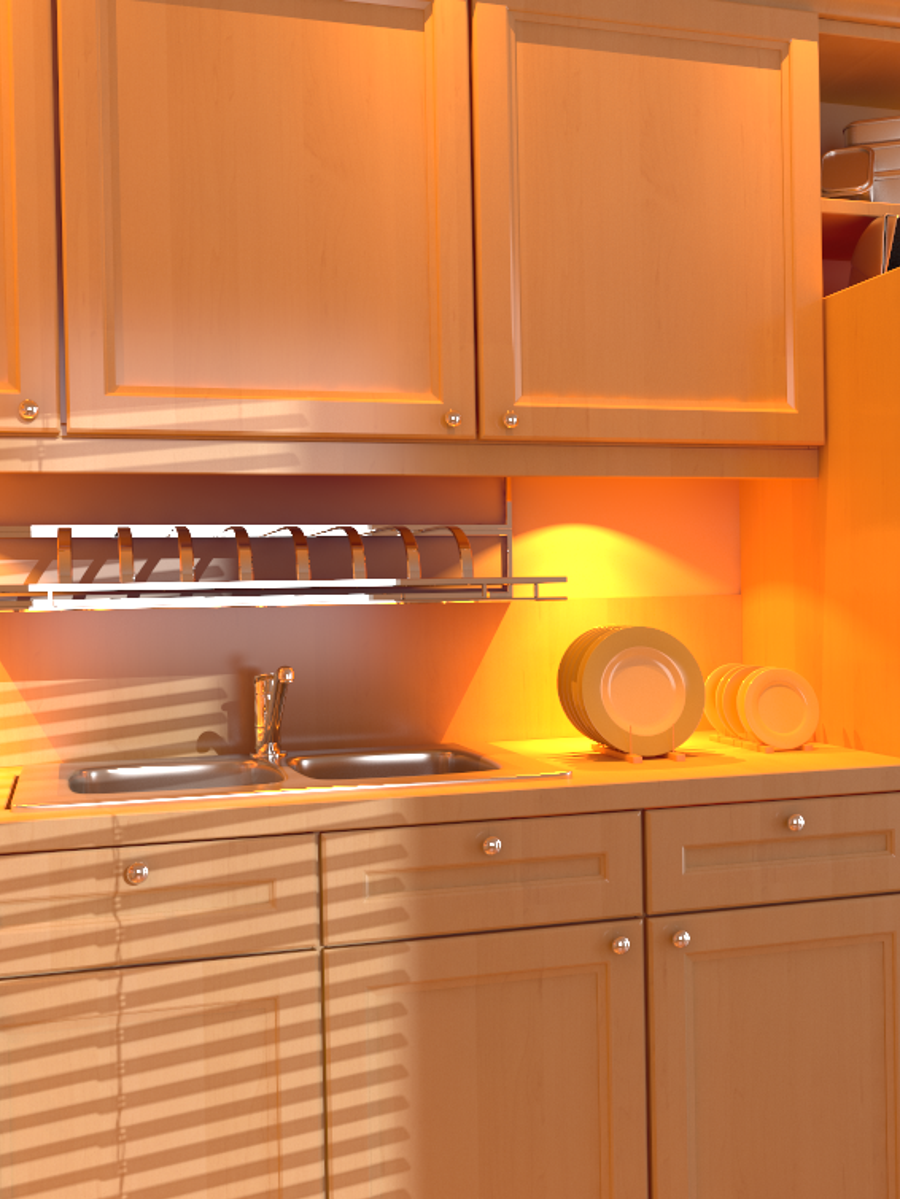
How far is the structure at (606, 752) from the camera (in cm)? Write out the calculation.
Edges: (589, 751), (686, 758)
Physical span ≈ 15.6 cm
Apparent span = √((686 - 589)² + (758 - 751)²) = 97 px
Focal length ≈ 1410 px
Distance = focal length × physical span / apparent span = 1410 × 15.6 / 97 = 226.8 cm
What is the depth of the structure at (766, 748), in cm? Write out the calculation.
Edges: (713, 740), (809, 748)
Physical span ≈ 16.1 cm
Apparent span = √((809 - 713)² + (748 - 740)²) = 96 px
Distance = focal length × physical span / apparent span = 1410 × 16.1 / 96 = 236.5 cm
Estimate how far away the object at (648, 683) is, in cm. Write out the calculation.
Edges: (640, 627), (640, 755)
Physical span ≈ 20.1 cm
Apparent span = 755 - 627 = 128 px
Distance = focal length × physical span / apparent span = 1410 × 20.1 / 128 = 221.4 cm
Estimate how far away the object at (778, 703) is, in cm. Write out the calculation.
Edges: (777, 667), (777, 749)
Physical span ≈ 13.3 cm
Apparent span = 749 - 667 = 82 px
Distance = focal length × physical span / apparent span = 1410 × 13.3 / 82 = 228.7 cm
